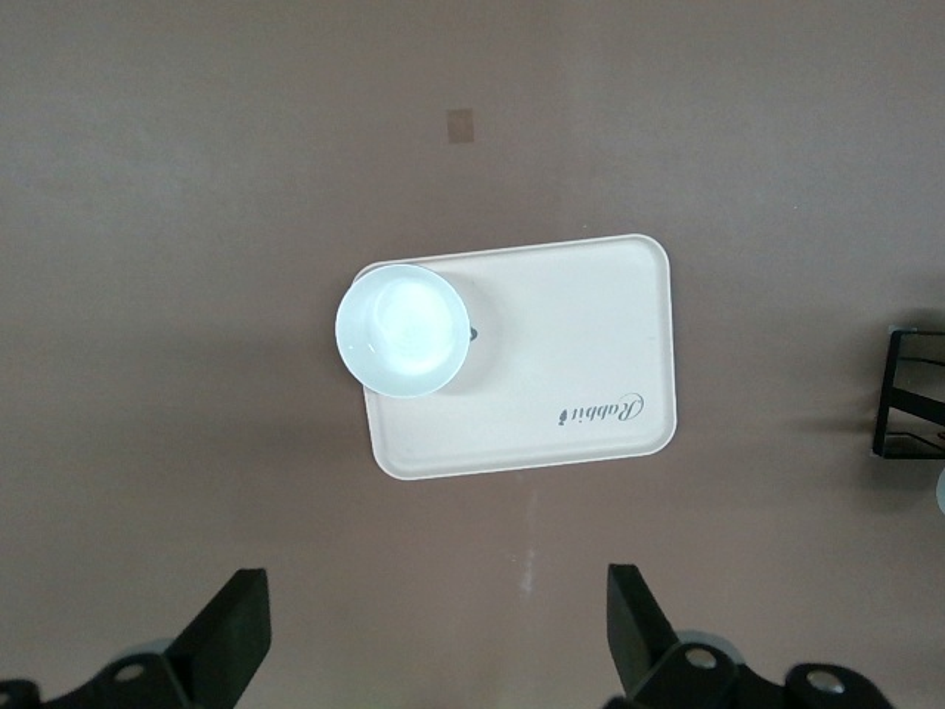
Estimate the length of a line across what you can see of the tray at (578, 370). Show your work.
True size ≈ 22.0 cm
Edges: (507, 248), (532, 467)
Size in the image = √((532 − 507)² + (467 − 248)²) = 220 px
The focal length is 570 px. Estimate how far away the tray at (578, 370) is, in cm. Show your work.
Distance = focal length × true size / size in the image = 570 × 22.0 / 220 = 57.0 cm
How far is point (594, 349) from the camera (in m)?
0.56
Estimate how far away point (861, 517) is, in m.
0.60
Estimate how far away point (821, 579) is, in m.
0.61
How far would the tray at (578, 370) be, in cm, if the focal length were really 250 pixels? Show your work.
Distance = focal length × true size / size in the image = 250 × 22.0 / 220 = 25.0 cm
